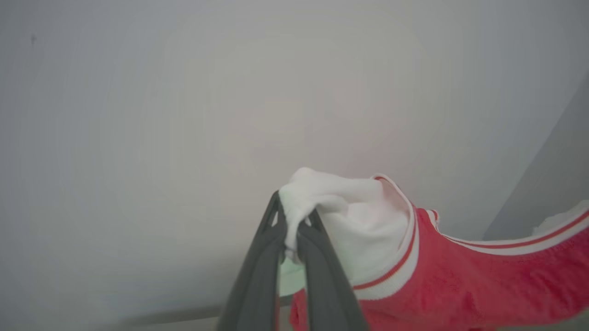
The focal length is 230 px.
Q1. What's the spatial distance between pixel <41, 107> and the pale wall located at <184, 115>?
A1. 16.6 cm

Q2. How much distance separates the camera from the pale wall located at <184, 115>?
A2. 26.4 cm

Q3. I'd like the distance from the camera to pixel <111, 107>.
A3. 25.1 cm

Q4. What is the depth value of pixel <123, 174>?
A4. 30.0 cm

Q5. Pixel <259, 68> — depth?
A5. 27.0 cm

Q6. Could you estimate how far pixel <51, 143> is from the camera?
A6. 27.3 cm

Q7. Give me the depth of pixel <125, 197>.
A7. 32.4 cm

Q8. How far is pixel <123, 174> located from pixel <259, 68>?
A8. 23.1 cm

